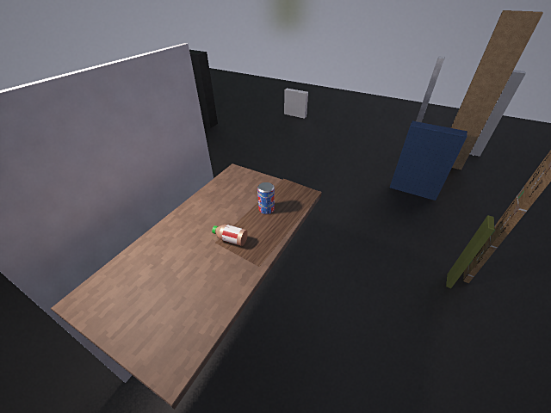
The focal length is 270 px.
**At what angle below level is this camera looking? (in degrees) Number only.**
41

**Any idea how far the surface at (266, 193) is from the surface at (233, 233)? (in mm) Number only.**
205

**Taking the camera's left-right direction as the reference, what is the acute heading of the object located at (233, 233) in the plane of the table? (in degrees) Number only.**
20

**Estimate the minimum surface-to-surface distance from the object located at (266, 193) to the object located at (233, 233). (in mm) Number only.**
141

